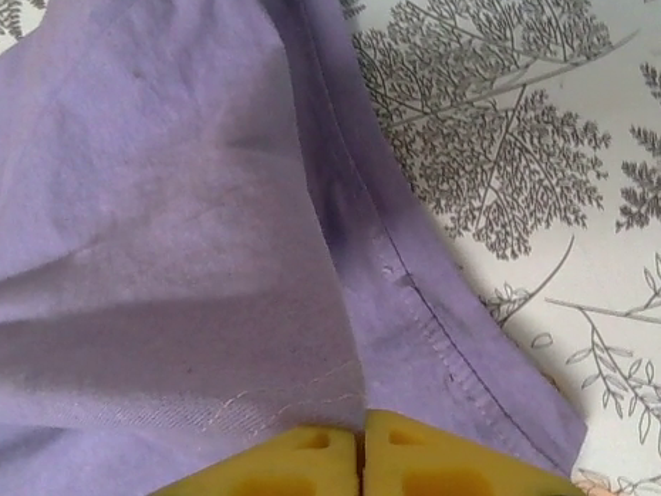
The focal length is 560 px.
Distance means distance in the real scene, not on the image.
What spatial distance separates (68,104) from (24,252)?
54 mm

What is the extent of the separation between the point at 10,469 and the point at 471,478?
22.0cm

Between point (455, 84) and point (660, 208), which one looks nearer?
point (660, 208)

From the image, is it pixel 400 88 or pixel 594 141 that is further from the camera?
pixel 400 88

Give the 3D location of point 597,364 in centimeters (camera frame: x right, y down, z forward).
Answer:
(8.5, 3.7, 17.3)

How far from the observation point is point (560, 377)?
6.96 inches

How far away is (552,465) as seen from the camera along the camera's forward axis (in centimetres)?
17.3

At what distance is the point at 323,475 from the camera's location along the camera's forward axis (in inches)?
2.79

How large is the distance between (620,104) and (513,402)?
103mm

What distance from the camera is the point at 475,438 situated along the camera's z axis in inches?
7.13

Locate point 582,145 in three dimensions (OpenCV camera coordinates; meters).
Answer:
(0.083, -0.034, 0.179)

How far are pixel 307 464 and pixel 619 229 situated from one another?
0.143m

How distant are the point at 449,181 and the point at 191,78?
9.4 cm

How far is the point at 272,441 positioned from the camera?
0.081 metres

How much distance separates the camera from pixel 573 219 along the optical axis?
7.02 inches

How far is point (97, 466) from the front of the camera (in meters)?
0.214

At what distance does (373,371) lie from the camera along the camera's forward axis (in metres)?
0.193

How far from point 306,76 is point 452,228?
77mm

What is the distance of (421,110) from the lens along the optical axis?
197 millimetres

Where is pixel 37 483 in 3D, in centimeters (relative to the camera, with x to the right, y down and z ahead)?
(-11.4, 9.2, 22.3)

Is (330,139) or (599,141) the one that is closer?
(599,141)
